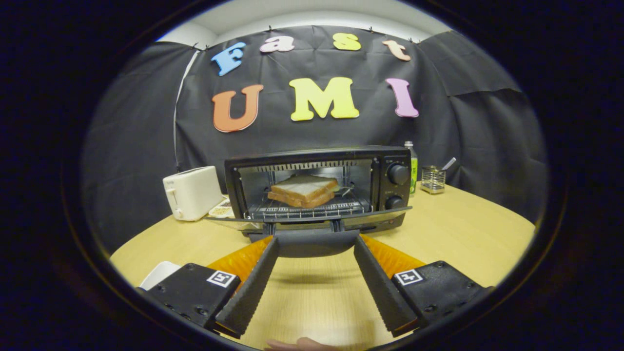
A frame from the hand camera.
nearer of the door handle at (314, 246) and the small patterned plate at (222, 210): the door handle
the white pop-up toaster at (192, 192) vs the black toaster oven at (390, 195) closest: the black toaster oven
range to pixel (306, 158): 24.5 centimeters
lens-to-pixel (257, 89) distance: 70.7 centimeters
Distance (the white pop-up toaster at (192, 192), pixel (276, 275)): 37.8 centimeters
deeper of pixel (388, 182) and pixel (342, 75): pixel (342, 75)
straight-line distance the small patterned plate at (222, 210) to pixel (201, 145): 59.9 centimeters
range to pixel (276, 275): 18.2 centimeters
